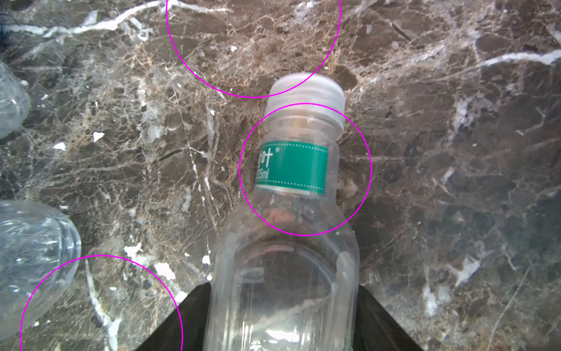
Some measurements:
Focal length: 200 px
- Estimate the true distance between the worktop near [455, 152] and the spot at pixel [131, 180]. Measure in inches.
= 8.5
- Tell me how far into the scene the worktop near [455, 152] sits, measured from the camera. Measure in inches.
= 5.0
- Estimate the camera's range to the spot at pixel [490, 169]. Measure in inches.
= 4.9
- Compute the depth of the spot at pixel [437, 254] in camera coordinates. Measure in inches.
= 4.8
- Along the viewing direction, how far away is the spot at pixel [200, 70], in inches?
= 5.4
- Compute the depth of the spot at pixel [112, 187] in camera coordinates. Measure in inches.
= 5.3
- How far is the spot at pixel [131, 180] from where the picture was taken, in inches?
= 5.3
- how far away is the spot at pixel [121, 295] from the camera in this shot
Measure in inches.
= 5.1
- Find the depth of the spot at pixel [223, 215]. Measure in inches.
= 5.1
